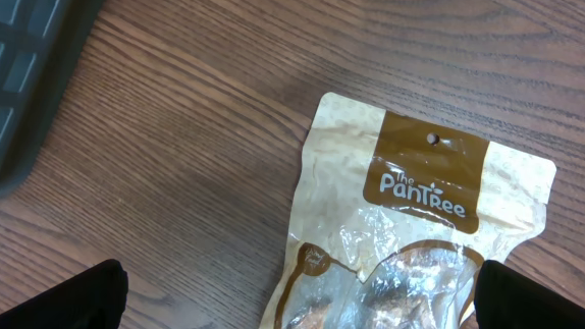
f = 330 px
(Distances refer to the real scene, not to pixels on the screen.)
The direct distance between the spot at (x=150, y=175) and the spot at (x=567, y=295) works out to 29.5 cm.
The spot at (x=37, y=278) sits 25.8 cm from the camera.
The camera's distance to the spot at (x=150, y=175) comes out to 24.3 cm.
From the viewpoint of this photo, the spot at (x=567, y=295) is 21.2 cm away.
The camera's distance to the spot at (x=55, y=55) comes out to 22.2 cm.
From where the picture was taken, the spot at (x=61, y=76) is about 23.9 cm away.
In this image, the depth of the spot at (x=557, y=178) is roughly 21.1 cm.
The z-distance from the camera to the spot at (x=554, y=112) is 21.0 cm.
